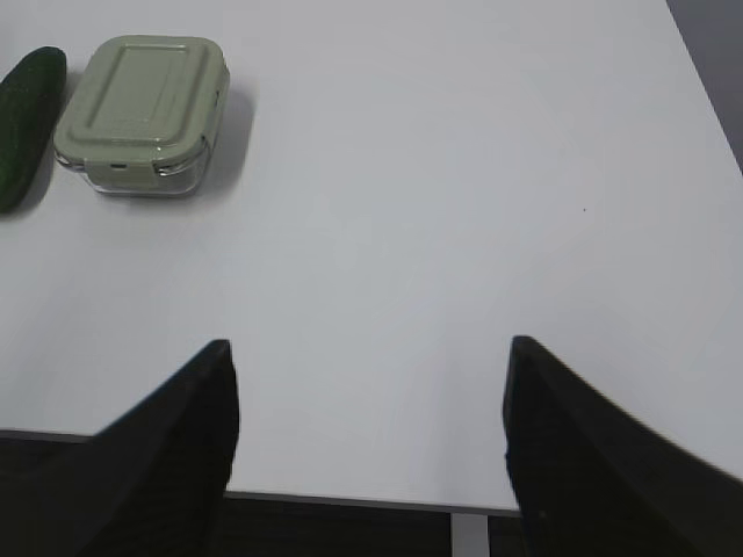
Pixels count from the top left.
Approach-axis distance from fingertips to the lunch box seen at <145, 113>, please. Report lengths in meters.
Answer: 0.324 m
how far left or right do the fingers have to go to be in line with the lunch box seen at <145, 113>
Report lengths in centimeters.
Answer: 15.4 cm left
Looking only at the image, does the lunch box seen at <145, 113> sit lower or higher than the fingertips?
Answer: higher
